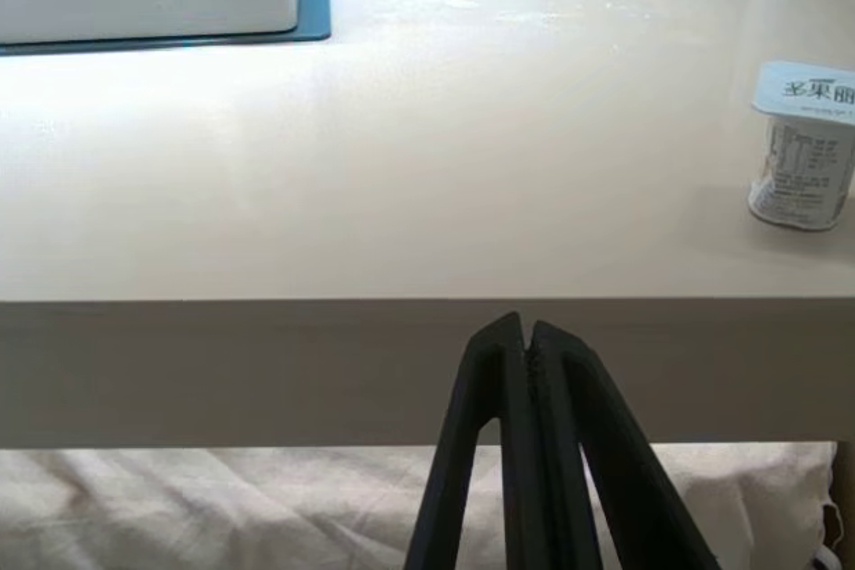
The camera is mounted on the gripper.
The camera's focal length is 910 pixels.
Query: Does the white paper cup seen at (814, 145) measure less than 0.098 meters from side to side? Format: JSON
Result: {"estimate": true}
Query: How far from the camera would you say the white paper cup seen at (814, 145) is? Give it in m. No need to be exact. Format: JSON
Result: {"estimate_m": 0.41}
